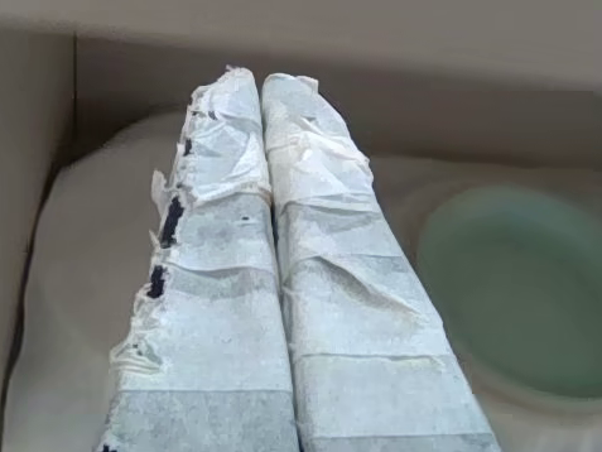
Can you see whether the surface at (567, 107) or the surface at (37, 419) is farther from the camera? The surface at (567, 107)
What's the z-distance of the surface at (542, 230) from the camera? Roughly 737 mm
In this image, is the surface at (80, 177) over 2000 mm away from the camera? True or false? False
